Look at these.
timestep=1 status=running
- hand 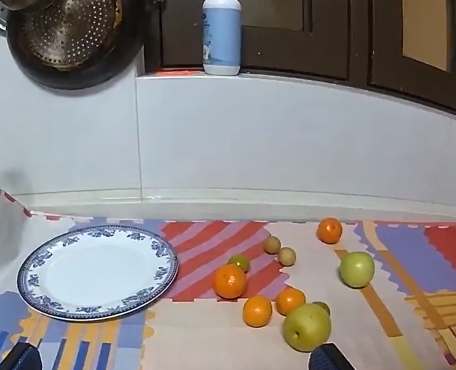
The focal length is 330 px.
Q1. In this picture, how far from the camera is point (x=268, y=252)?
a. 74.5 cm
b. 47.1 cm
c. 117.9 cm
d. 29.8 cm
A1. b. 47.1 cm

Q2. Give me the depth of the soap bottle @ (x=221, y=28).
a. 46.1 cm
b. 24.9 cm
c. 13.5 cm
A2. a. 46.1 cm

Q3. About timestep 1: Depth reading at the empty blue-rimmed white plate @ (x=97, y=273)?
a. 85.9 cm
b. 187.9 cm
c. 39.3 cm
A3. c. 39.3 cm

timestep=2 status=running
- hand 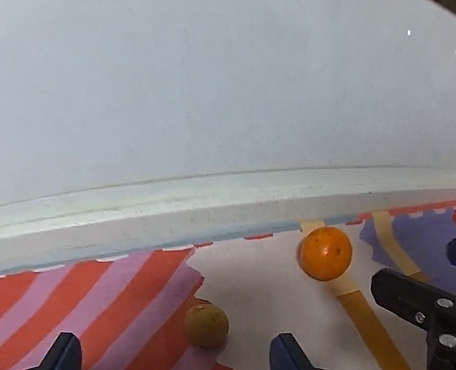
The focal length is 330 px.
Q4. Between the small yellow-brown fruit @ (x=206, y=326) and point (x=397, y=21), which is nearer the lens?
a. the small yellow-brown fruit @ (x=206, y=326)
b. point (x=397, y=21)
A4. a. the small yellow-brown fruit @ (x=206, y=326)

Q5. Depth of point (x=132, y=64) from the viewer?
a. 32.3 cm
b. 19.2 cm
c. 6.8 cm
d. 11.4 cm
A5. b. 19.2 cm

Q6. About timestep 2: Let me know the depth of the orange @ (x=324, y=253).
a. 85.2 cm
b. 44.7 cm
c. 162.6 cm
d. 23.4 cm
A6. d. 23.4 cm

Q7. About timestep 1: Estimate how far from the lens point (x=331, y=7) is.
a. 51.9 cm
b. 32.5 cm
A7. a. 51.9 cm

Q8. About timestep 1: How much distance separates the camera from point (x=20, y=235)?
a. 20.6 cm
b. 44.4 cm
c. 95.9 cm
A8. b. 44.4 cm

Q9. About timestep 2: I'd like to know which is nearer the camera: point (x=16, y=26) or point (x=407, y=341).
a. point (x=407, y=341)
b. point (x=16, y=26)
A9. b. point (x=16, y=26)

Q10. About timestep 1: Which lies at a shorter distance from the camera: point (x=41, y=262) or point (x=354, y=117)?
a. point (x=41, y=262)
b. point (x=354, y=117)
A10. a. point (x=41, y=262)

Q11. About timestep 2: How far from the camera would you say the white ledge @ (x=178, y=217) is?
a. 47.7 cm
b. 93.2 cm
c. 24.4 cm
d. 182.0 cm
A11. c. 24.4 cm

